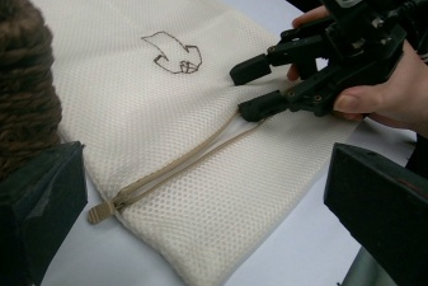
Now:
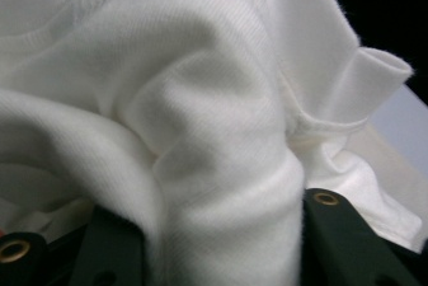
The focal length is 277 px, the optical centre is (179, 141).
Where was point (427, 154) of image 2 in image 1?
[267, 14]
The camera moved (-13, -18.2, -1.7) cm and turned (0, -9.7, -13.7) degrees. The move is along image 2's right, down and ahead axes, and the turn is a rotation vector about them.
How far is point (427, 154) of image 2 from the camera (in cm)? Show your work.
Match in image 1: (267, 14)
Lens distortion: small
With the camera's turn undone = (267, 14) rotated by (0, 9.7, 13.7) degrees = (353, 36)
Parallax in y = 36 - 154 = -118 px
Pixels from centre = 36 - 141 = -105 px
Depth = (focal length * move down - pixels from centre * move ahead) / parallax = (277 * (-18.2) - (-105) * (-1.7)) / (-118) = (-5041.4 - 178.5) / (-118) = -5219.9 / (-118) = 44.2 cm
